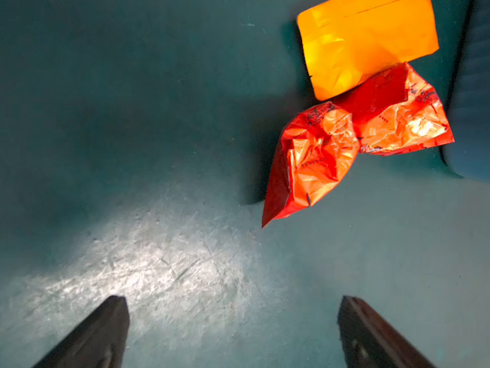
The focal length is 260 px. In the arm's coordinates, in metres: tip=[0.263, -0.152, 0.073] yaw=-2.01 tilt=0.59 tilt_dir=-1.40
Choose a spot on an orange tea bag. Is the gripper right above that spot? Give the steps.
Orange tea bag: at (366, 30)
Where the gripper would land: (183, 245)
Gap right in the image ≈ 0.124 m
Gap up in the image ≈ 0.126 m
Image right, in the arm's axes = (cos(yaw), sin(yaw)) = (cos(-2.01), sin(-2.01)) = (-0.425, -0.905)
Image up, in the arm's axes = (-sin(yaw), cos(yaw)) = (0.905, -0.425)
Move = gap right * image right + gap up * image up = 0.124 * (-0.425, -0.905) + 0.126 * (0.905, -0.425) = (0.061, -0.166) m
Target = tip + move = (0.263, -0.152) + (0.061, -0.166) = (0.324, -0.318) m
Length of the move = sqrt(0.061^2 + (-0.166)^2) = 0.177 m
Lined up (within 0.02 m)? 0.177 >= 0.02, so no
